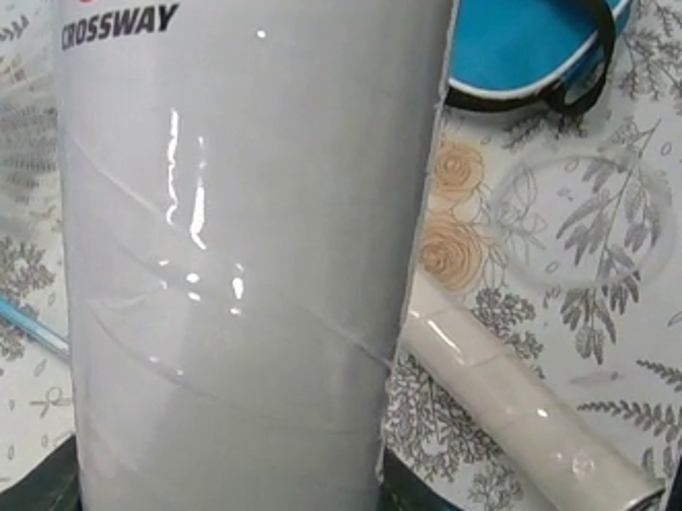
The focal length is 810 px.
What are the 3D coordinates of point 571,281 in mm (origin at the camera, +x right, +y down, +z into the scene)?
(89, 11, 327)

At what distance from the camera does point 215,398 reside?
87 millimetres

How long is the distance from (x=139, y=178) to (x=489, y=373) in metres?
0.22

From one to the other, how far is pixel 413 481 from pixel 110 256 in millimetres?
52

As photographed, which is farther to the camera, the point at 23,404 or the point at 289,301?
the point at 23,404

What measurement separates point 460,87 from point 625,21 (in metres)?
0.08

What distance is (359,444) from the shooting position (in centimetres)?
9.5

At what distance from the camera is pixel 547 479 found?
0.888ft

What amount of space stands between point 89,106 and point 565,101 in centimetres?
29.3

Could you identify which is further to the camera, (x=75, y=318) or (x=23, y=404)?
(x=23, y=404)

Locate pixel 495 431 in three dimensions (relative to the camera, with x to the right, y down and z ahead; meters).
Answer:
(0.053, 0.061, 0.282)

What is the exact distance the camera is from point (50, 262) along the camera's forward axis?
0.36 metres

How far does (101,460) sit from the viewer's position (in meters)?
0.09

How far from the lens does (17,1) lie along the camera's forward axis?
44.0 centimetres

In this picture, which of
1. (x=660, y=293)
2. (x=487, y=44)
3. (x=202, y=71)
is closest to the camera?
(x=202, y=71)

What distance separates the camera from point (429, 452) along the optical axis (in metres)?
0.30

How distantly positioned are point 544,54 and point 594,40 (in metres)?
0.02

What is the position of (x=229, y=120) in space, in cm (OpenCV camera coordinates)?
(-1.2, -1.4, 8.6)

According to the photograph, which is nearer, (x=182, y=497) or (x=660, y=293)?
(x=182, y=497)

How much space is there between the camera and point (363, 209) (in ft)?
0.30

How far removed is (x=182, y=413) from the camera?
3.43 inches

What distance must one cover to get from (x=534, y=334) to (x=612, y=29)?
0.423 ft

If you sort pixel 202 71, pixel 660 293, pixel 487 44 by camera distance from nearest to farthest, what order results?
1. pixel 202 71
2. pixel 660 293
3. pixel 487 44
